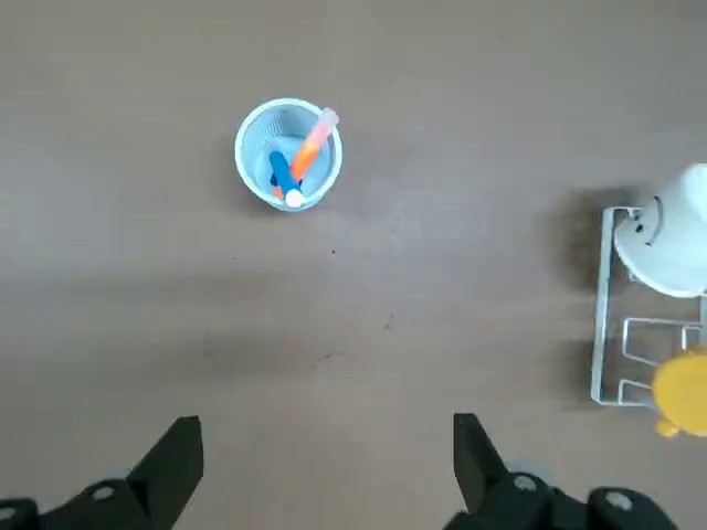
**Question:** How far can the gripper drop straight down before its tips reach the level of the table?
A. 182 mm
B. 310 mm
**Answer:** B

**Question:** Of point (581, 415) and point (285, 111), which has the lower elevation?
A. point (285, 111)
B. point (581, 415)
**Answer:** B

